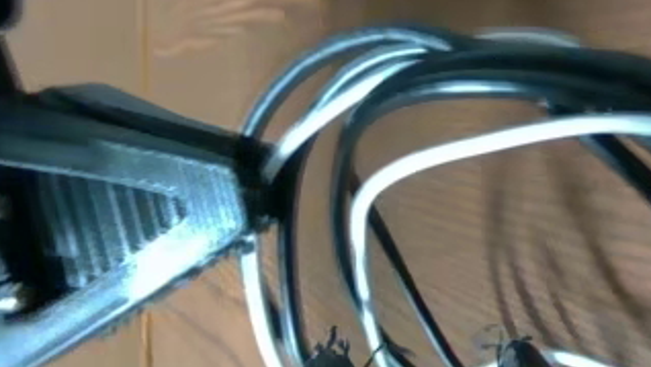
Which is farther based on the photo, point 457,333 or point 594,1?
point 457,333

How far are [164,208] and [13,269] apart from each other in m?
0.041

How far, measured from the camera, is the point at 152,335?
81.3 centimetres

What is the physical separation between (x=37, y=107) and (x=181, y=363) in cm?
55.6

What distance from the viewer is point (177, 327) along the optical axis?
68.1cm

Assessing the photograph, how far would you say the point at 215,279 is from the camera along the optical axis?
0.544 m

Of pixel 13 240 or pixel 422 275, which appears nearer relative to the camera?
pixel 13 240

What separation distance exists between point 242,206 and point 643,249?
3.92 inches

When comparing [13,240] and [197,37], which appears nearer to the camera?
[13,240]

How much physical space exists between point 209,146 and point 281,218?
0.022 metres

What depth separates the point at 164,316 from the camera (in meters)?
0.744

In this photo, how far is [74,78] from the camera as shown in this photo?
77.1 centimetres

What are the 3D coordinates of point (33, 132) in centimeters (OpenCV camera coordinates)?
(-6.2, -1.1, 15.1)

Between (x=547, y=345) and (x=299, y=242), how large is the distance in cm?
19.6

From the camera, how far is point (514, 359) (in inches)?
3.43

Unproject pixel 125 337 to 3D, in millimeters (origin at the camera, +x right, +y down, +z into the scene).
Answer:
(-232, 181, 826)

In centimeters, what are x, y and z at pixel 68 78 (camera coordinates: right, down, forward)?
(-28.0, -11.6, 76.9)

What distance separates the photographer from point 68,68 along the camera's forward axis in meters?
0.767

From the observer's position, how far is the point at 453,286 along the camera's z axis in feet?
0.780

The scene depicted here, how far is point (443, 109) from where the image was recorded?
0.239 metres

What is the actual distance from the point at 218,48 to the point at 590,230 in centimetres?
38.6

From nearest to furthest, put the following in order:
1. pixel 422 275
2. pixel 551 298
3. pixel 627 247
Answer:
pixel 627 247, pixel 551 298, pixel 422 275

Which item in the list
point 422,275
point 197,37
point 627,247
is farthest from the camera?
point 197,37
